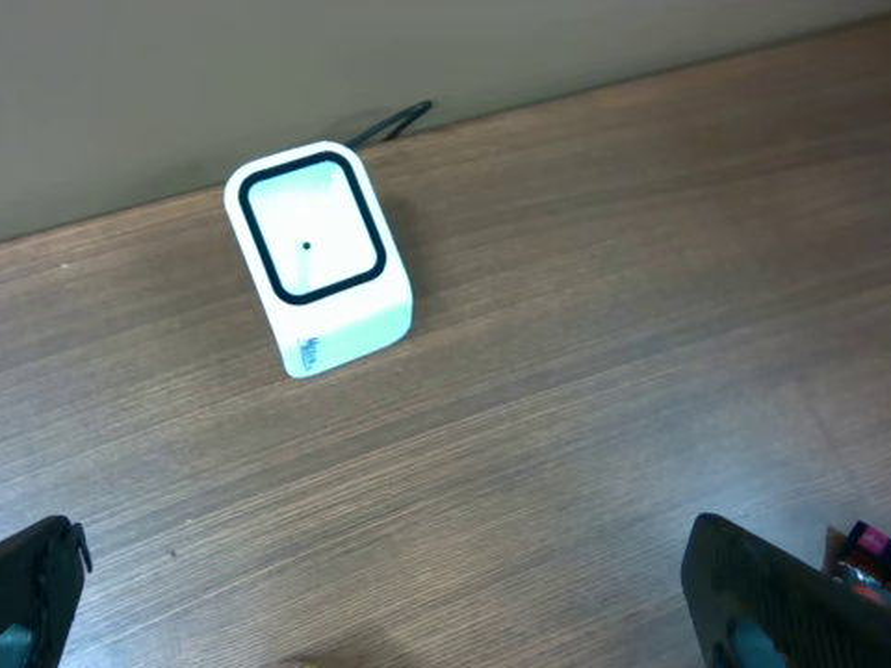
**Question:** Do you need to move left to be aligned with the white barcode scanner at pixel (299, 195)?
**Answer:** Yes

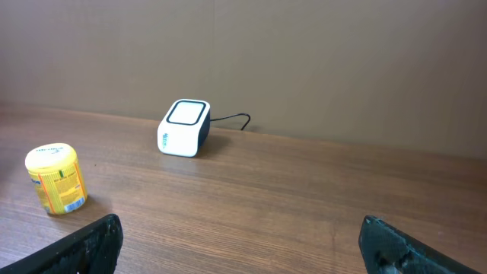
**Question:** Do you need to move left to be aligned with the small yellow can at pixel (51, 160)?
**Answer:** Yes

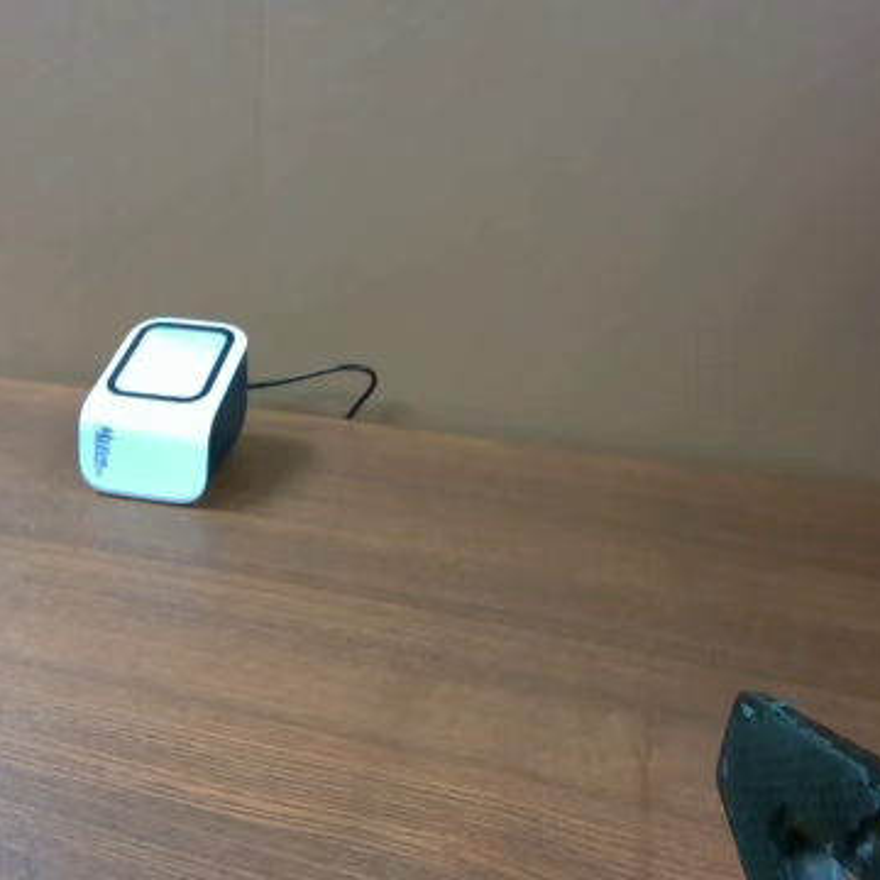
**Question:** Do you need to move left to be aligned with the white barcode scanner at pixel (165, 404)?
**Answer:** Yes

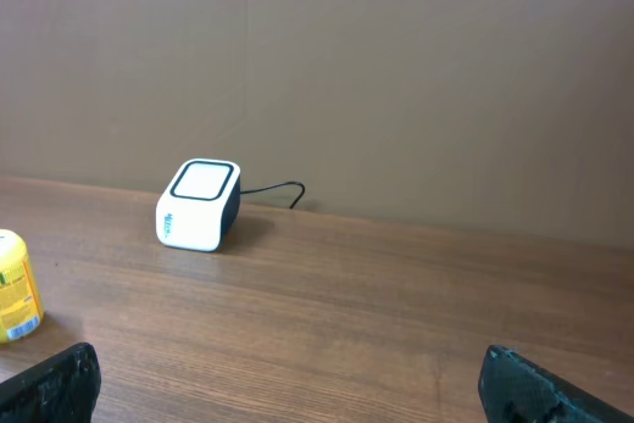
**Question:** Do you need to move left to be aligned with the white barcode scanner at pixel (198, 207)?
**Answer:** Yes

